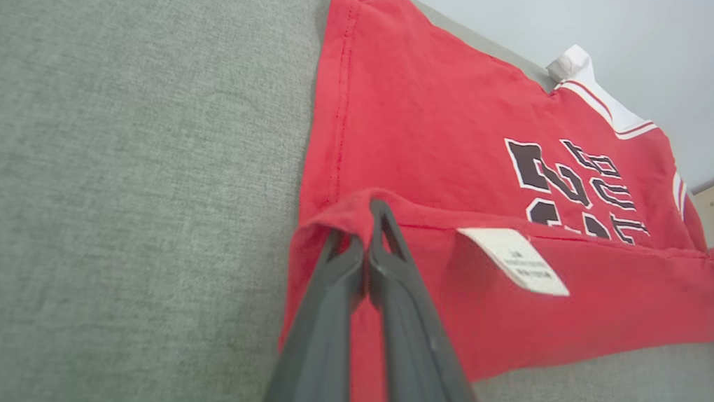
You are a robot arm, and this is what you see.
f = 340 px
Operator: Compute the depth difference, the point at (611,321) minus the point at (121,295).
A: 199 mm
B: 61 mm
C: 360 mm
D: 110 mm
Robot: D: 110 mm
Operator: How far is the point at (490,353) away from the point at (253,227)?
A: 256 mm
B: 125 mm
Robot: B: 125 mm
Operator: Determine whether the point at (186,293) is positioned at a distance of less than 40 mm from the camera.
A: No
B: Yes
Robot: A: No
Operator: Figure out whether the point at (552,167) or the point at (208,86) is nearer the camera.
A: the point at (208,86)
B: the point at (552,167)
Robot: A: the point at (208,86)
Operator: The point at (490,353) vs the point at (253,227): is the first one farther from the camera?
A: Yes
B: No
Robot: A: Yes
